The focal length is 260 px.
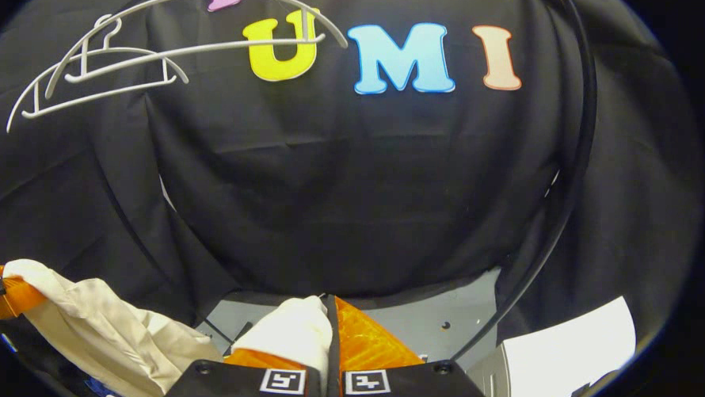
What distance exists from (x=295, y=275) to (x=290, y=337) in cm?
121.6

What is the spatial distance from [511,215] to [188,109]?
152.5cm

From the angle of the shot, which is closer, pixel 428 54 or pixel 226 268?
pixel 428 54

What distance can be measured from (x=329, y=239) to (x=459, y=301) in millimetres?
893

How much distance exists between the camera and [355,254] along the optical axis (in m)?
1.117

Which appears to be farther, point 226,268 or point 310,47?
point 226,268

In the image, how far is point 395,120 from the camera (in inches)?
32.52

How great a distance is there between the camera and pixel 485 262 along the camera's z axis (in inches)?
50.58

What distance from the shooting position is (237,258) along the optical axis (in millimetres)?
1118

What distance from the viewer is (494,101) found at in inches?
30.39

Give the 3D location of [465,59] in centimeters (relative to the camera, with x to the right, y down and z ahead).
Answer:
(41.7, -54.6, 70.8)

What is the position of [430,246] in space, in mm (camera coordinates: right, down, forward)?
(358, 244, 1100)

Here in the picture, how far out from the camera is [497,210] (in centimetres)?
103.8

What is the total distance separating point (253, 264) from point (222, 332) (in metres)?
0.580

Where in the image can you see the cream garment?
[109,341]

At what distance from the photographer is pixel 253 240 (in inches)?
42.41

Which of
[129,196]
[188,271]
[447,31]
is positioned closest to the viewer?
[447,31]

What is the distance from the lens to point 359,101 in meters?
0.804
